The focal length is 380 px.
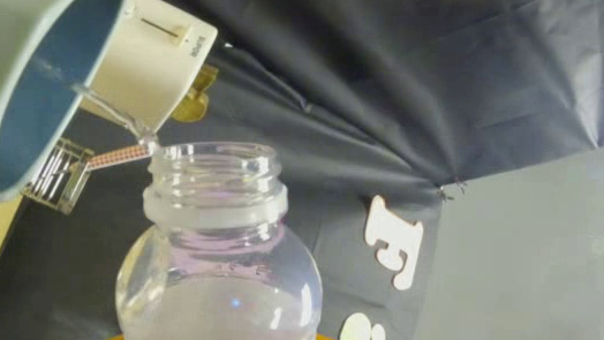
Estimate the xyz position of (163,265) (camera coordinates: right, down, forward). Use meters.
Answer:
(-0.037, 0.030, 0.094)

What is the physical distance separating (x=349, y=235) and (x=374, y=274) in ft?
0.582

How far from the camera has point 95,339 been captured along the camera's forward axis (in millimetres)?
591

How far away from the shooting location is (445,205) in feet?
5.523

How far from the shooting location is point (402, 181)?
1.479 m

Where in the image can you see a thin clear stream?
[115,112]

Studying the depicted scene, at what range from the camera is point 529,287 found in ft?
4.923

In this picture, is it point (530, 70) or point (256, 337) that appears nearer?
point (256, 337)

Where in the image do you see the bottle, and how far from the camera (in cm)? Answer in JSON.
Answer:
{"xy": [218, 311], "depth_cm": 9.0}

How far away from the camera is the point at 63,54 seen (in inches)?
3.74

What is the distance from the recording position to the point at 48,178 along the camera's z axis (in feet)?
1.045

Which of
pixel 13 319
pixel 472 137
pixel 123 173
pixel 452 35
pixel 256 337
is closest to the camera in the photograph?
pixel 256 337

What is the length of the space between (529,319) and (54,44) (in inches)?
80.35

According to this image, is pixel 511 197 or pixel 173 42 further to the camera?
pixel 511 197

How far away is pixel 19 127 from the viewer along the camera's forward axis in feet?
0.281

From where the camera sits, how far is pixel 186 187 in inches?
3.69

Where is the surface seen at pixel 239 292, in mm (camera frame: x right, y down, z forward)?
(-16, 37, 93)

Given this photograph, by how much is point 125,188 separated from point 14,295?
14.08 inches

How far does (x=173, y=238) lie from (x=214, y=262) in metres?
0.014
